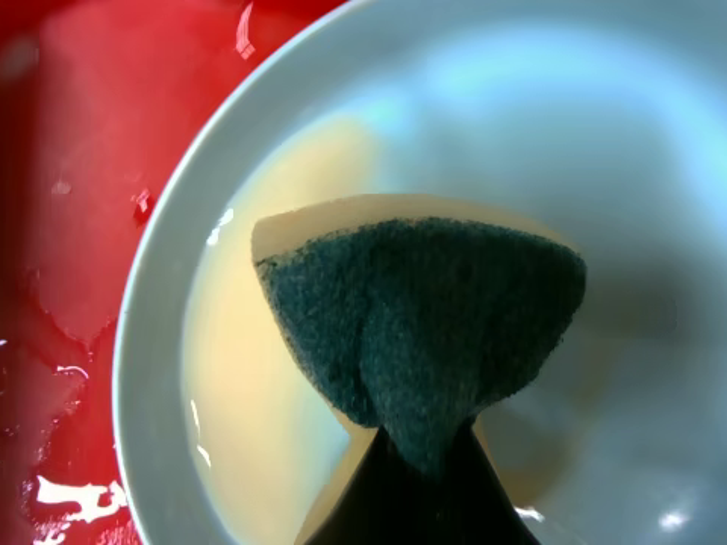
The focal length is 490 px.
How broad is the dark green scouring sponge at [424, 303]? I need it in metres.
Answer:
0.037
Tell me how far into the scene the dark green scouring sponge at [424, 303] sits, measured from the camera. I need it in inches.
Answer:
2.9
